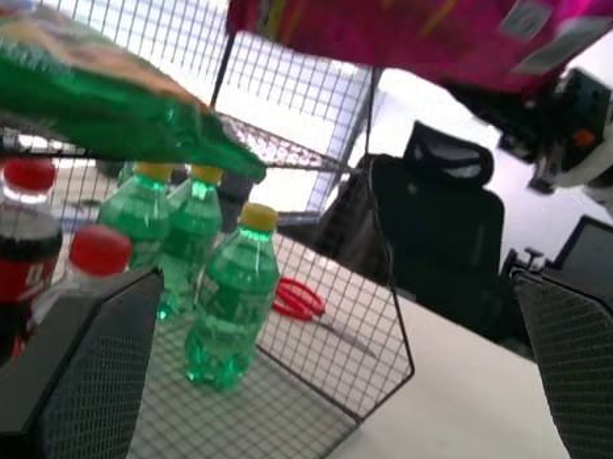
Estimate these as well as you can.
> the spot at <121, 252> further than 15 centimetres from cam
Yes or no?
yes
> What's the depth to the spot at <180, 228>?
~45.6 centimetres
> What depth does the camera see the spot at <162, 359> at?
~43.4 centimetres
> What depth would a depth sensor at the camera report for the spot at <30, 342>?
~6.7 centimetres
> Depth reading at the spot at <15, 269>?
~31.4 centimetres
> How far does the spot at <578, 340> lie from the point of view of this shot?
~8.2 centimetres
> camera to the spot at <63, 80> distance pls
~16.4 centimetres
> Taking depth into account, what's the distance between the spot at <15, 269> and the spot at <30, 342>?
~28.7 centimetres
